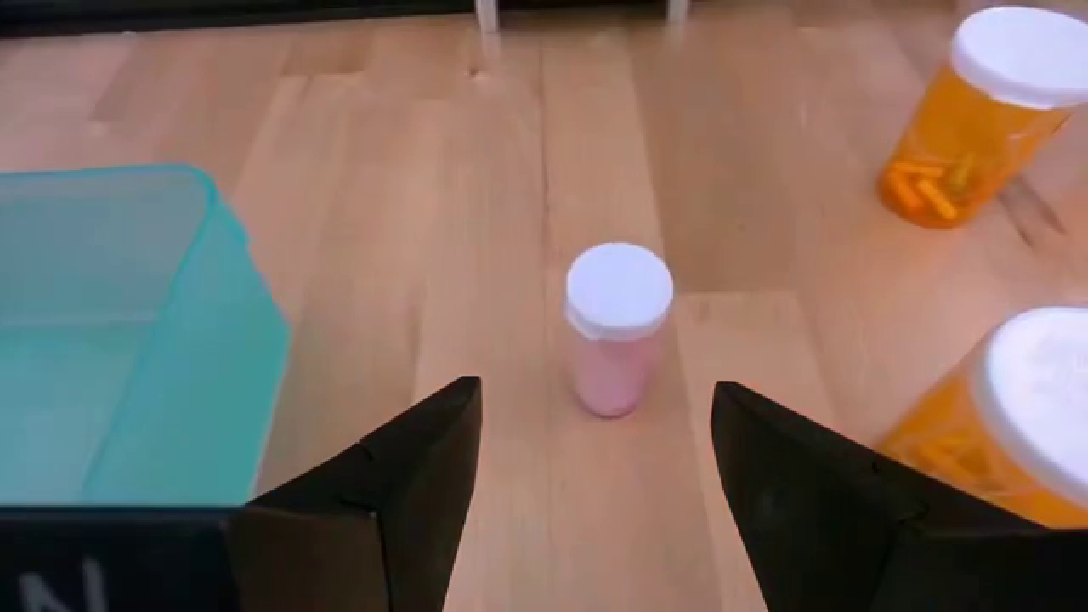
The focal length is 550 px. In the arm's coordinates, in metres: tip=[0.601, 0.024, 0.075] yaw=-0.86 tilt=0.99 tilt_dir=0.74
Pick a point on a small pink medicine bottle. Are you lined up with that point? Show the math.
Small pink medicine bottle: pixel (619, 328)
Spot straight below the gripper: (594, 514)
Offset right in the picture ≈ 0.006 m
Offset up in the picture ≈ 0.029 m
Picture right, in the arm's axes = (cos(yaw), sin(yaw)) = (cos(-0.86), sin(-0.86)) = (0.652, -0.758)
Picture up, in the arm's axes = (-sin(yaw), cos(yaw)) = (0.758, 0.652)
Move = offset right × picture right + offset up × picture up = 0.006 × (0.652, -0.758) + 0.029 × (0.758, 0.652) = (0.026, 0.014) m
New position = tip + move = (0.601, 0.024) + (0.026, 0.014) = (0.627, 0.038) m
Distance to move = √(0.026² + 0.014²) = 0.030 m
Lined up (within 0.02 m)? 0.030 ≥ 0.02, so no
